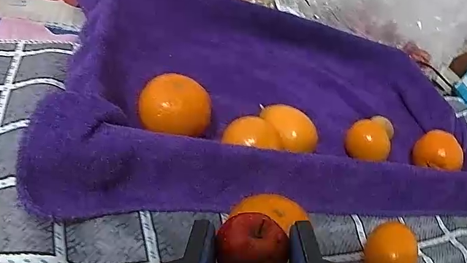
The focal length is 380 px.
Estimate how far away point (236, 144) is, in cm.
17.8
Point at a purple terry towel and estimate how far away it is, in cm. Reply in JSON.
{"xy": [89, 159], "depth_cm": 14.3}
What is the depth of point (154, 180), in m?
0.16
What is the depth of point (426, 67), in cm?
47.5
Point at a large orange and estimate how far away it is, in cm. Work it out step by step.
Position in the image: (286, 212)
Edge pixels: (241, 200), (305, 220)
Apparent size = √((305 − 241)² + (220 − 200)²) = 67 px
Physical size ≈ 3.0 cm
Depth = focal length × physical size / apparent size = 380 × 3.0 / 67 = 17.0 cm
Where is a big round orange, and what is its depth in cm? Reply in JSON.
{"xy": [299, 137], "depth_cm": 21.9}
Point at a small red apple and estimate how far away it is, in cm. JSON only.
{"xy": [252, 242], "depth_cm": 11.0}
